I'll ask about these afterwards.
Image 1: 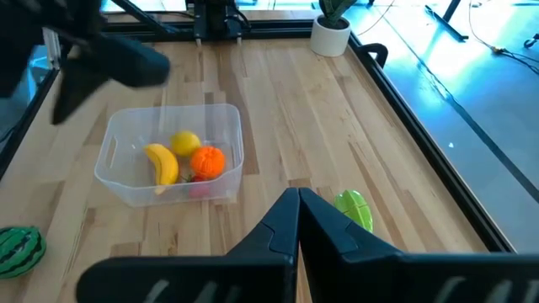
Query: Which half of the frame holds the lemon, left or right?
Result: left
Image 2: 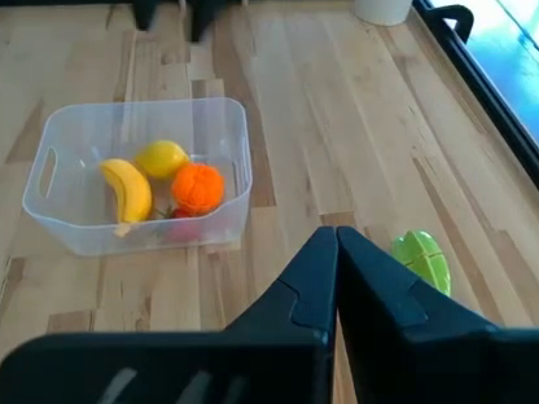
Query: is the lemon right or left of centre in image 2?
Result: left
